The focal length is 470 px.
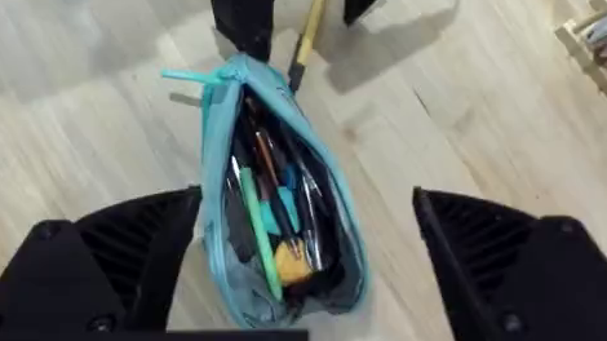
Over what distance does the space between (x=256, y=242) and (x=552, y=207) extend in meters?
0.31

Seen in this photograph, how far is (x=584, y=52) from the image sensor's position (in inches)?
20.23

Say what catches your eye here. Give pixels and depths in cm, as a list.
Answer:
- open bag (277, 221): 40.0 cm

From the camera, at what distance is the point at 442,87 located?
487 millimetres

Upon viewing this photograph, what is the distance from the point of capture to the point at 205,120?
1.352ft

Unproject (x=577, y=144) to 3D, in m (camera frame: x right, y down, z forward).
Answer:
(0.297, -0.029, 0.511)

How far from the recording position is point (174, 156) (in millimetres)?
423

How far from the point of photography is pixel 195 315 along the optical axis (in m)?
0.41

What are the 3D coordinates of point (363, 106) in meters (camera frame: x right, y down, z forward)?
(0.059, -0.063, 0.466)

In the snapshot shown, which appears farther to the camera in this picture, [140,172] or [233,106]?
[140,172]

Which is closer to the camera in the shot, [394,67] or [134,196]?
[134,196]

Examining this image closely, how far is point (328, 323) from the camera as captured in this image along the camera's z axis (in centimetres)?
43.0

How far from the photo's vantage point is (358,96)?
46.6 cm

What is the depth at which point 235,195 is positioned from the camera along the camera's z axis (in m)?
0.40

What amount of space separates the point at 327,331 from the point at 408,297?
8.3 centimetres

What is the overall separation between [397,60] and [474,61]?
0.289 ft

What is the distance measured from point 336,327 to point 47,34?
1.207 feet

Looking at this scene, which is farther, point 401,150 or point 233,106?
point 401,150
